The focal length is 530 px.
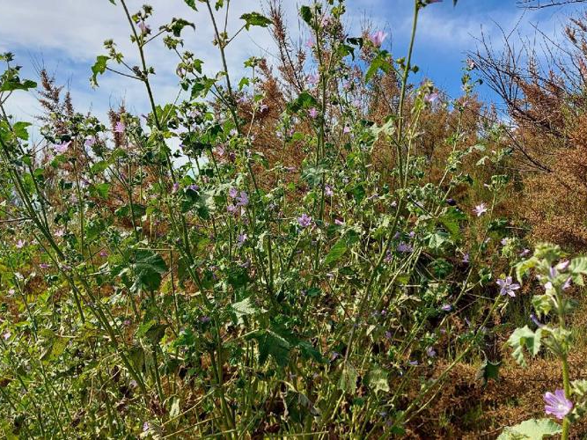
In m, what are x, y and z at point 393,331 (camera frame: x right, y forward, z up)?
(0.59, 3.09, -0.65)

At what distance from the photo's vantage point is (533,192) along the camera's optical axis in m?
3.53

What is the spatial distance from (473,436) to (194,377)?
1.21 metres

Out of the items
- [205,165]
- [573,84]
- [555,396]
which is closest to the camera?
[555,396]

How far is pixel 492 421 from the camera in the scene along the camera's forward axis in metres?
2.28

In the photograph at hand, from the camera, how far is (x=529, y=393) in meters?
2.10

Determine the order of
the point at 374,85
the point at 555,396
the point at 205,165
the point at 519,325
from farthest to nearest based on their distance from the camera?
the point at 374,85 → the point at 519,325 → the point at 205,165 → the point at 555,396

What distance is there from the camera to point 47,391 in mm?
2136

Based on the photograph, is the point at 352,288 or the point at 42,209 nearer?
the point at 42,209

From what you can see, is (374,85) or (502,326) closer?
(502,326)

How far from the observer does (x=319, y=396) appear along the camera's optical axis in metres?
2.14

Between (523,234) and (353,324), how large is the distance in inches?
106

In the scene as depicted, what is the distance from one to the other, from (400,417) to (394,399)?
11.7 inches

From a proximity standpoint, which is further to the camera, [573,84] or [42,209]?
[573,84]

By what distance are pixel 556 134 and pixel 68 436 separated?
4.78 m

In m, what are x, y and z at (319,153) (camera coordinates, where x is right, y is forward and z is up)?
(0.10, 2.01, 0.25)

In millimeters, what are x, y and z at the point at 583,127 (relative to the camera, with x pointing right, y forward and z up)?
(1515, 2770, 486)

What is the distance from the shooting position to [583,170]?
9.06ft

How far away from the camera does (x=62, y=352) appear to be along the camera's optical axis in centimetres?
219

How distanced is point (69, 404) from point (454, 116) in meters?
5.93

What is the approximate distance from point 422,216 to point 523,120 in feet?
13.2

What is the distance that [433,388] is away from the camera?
8.33 ft

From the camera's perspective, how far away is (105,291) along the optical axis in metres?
4.25
